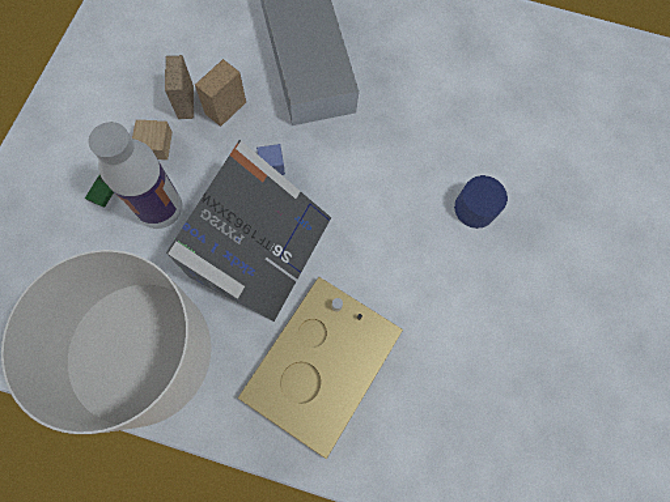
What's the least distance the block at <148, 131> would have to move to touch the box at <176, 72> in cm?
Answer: around 1.5 centimetres
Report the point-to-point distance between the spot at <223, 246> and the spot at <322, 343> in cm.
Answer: around 12.7 centimetres
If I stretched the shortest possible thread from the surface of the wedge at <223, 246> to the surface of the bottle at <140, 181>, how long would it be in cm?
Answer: around 4.0 centimetres
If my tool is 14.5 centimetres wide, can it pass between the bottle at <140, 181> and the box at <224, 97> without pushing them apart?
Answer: no
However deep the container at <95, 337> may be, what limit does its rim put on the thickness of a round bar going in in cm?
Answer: around 13.0 centimetres
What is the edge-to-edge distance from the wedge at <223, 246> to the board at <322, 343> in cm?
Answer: around 1.3 centimetres
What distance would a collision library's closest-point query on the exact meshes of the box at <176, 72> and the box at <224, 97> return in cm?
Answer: around 1.2 centimetres
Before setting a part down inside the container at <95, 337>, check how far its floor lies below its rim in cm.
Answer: around 10.3 centimetres
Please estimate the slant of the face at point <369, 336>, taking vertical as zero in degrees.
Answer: around 90 degrees
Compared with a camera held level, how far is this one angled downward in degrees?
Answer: around 73 degrees
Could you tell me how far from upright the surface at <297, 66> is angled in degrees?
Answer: around 90 degrees
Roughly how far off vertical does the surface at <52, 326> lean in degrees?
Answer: around 1 degree
